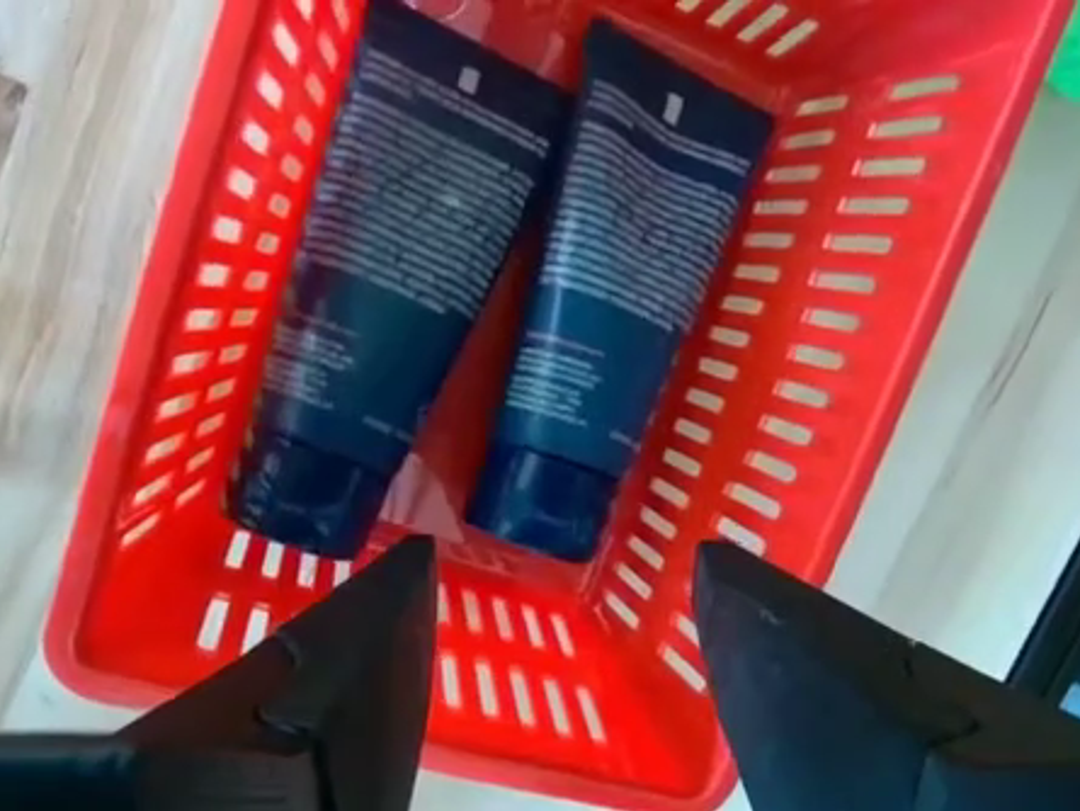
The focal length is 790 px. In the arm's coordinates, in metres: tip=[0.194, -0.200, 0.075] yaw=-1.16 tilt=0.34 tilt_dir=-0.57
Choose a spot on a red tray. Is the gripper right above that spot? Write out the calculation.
Red tray: pixel (850, 413)
Where the gripper would land: (447, 481)
Error right in the image ~ 0.059 m
Error up in the image ~ 0.019 m
Image right, in the arm's axes = (cos(yaw), sin(yaw)) = (cos(-1.16), sin(-1.16)) = (0.399, -0.917)
Image up, in the arm's axes = (-sin(yaw), cos(yaw)) = (0.917, 0.399)
Move = error right * image right + error up * image up = 0.059 * (0.399, -0.917) + 0.019 * (0.917, 0.399) = (0.041, -0.047) m
New position = tip + move = (0.194, -0.200) + (0.041, -0.047) = (0.235, -0.247) m
Distance to move = sqrt(0.041**2 + (-0.047)**2) = 0.062 m
Lined up (within 0.02 m)? 0.062 >= 0.02, so no
